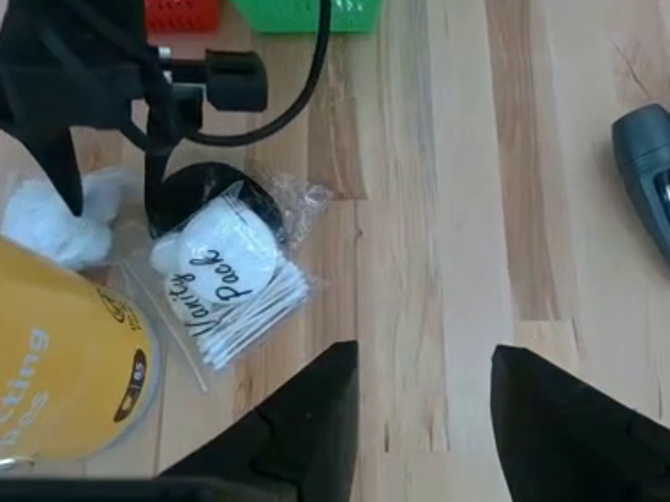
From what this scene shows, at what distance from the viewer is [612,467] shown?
60mm

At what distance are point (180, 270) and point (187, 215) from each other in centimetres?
4.3

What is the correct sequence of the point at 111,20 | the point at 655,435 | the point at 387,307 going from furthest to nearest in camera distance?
the point at 387,307
the point at 111,20
the point at 655,435

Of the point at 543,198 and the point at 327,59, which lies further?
the point at 327,59

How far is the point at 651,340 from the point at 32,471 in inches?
15.32

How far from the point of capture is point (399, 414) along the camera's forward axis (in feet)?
1.133

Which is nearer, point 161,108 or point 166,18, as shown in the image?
point 161,108

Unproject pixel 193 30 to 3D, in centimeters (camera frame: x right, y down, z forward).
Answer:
(-10.4, -16.3, 43.4)

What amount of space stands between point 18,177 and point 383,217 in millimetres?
255

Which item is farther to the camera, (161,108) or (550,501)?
(161,108)

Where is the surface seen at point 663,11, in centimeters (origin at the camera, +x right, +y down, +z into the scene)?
(24.6, -17.9, 41.3)

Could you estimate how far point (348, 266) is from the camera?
37.5 centimetres

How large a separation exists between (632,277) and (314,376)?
13.14 inches

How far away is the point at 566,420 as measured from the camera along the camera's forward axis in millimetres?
71

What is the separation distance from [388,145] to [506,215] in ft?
0.310

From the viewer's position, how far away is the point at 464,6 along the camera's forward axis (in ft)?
1.401

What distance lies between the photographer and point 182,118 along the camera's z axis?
31.5 centimetres

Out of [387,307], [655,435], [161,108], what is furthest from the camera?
[387,307]

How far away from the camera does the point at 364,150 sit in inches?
15.70

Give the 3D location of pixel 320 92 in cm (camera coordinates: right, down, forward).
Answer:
(-1.0, -11.3, 41.4)

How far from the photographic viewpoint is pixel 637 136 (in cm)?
34.5

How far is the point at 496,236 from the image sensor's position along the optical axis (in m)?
0.373

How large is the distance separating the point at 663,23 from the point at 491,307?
0.837ft
